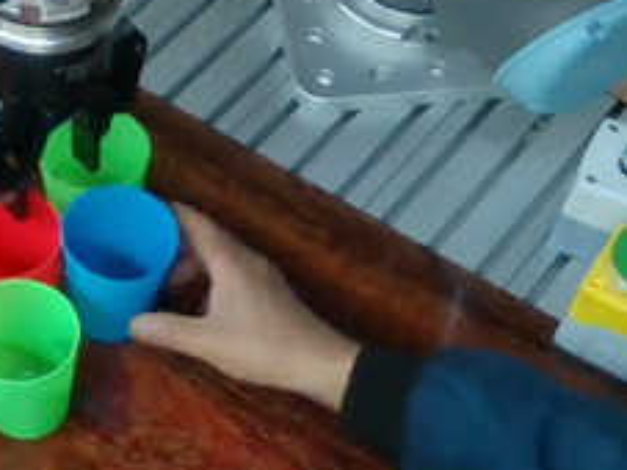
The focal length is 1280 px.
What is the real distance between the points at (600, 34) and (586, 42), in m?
0.010
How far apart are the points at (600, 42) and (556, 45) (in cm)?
2.9
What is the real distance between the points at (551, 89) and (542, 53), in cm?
2.9
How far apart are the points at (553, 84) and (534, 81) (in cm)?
1.3
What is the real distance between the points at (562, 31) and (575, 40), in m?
0.012
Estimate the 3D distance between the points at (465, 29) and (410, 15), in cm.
9.5
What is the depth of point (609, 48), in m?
0.862
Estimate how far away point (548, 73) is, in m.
0.859
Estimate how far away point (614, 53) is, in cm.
87.5
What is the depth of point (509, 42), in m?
0.875
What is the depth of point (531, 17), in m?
0.857
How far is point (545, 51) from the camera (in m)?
0.853
